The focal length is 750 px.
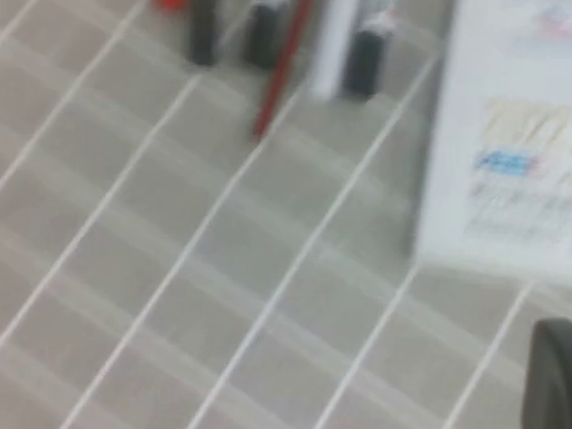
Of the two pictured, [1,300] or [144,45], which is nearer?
[1,300]

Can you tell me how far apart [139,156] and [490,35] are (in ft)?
0.59

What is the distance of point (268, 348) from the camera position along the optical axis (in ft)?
1.15

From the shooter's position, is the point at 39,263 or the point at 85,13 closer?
the point at 39,263

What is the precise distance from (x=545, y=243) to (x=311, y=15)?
0.16 metres

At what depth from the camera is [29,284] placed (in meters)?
0.36

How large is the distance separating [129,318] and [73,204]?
6.3 cm

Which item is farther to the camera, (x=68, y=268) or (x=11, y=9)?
(x=11, y=9)

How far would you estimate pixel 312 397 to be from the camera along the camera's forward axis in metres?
0.34

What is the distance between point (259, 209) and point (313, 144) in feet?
0.14

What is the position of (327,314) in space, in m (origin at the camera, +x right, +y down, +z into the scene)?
(0.019, 0.047, 0.352)

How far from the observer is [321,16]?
393 mm

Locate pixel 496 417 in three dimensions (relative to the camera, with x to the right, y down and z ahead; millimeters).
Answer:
(94, 91, 337)

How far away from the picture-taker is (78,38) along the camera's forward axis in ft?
1.29

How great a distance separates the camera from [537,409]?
11.1 centimetres

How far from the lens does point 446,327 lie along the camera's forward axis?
349 mm

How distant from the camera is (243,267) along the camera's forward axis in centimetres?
35.9

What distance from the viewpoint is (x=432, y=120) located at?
376mm

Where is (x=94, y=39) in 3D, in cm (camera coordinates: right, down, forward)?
(-9.8, -9.0, 39.3)

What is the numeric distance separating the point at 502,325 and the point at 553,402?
0.846 feet

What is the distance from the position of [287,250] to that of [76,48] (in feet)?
0.50
